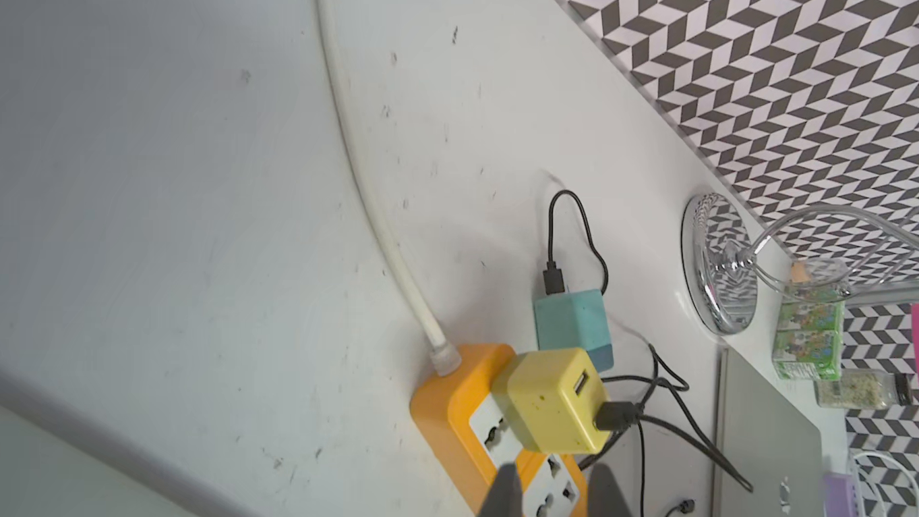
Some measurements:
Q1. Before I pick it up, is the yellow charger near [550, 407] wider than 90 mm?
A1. No

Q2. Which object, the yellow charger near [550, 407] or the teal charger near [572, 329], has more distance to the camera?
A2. teal charger

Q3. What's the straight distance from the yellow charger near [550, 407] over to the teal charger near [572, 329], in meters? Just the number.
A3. 0.084

